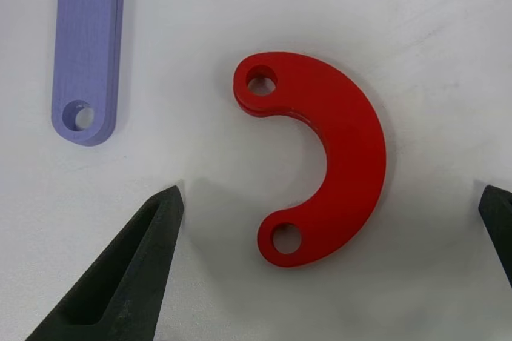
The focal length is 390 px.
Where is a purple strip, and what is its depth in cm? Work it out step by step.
Pixel: (84, 72)
Endpoints: (53, 70), (118, 74)
Apparent size = sqrt((118 - 53)^2 + (74 - 70)^2) = 65 px
Physical size: about 2.0 cm
Depth = focal length * physical size / apparent size = 390 * 2.0 / 65 = 12.0 cm
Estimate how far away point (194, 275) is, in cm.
12.6
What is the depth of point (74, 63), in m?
0.124
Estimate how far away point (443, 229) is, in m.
0.126
